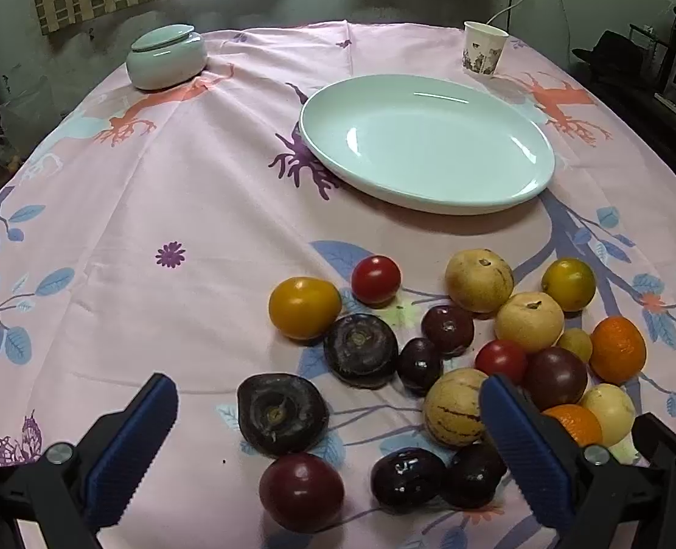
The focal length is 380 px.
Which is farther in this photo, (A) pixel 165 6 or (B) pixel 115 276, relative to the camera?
(A) pixel 165 6

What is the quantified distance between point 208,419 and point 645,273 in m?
0.365

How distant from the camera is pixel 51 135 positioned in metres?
0.398

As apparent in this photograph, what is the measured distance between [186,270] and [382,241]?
14.7 cm

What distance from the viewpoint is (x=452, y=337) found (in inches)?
8.12

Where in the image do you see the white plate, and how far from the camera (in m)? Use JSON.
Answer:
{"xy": [428, 142], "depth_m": 0.362}

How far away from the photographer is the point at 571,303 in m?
0.220

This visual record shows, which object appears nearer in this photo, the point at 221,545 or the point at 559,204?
the point at 221,545

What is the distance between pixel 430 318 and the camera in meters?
0.214

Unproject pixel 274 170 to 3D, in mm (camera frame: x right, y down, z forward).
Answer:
(-59, -97, 336)

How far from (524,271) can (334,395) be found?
17.1 cm

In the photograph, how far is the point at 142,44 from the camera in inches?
17.53

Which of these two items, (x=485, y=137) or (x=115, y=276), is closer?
(x=115, y=276)

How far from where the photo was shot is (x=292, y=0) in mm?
961

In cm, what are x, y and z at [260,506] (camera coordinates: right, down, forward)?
(-3.8, 11.7, 15.9)

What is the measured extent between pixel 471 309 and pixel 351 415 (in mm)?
100

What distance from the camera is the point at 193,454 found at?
177 millimetres

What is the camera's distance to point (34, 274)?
0.250 meters
